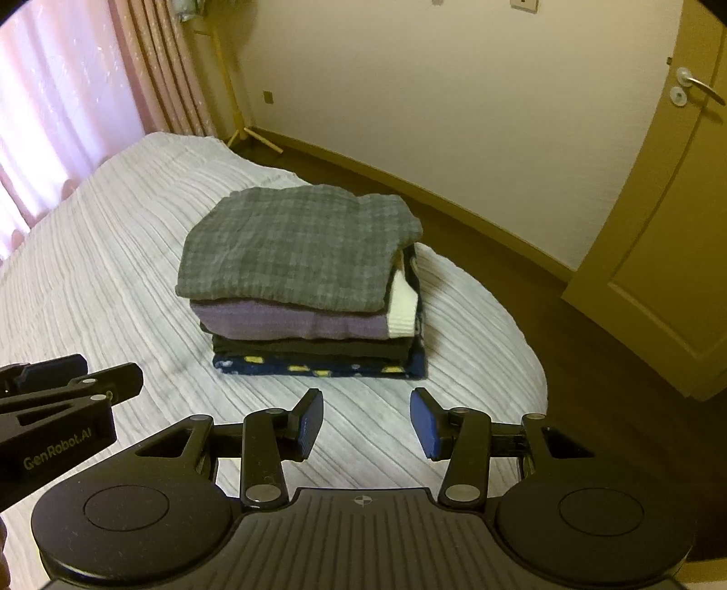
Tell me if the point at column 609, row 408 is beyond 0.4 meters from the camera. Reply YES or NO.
YES.

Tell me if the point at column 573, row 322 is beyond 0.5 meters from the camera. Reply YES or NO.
YES.

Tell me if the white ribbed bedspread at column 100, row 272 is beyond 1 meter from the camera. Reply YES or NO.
NO.

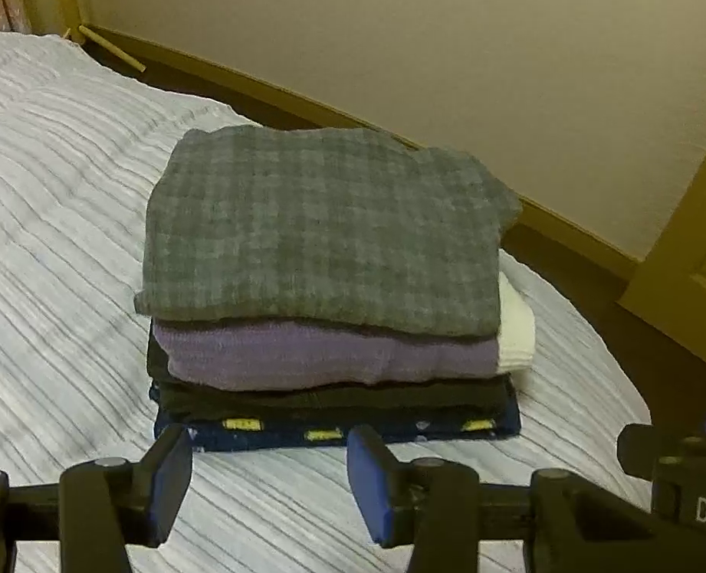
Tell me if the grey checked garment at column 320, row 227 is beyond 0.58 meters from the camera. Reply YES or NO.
NO.

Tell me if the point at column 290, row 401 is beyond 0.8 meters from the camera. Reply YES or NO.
NO.

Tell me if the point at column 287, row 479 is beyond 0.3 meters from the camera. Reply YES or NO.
YES.

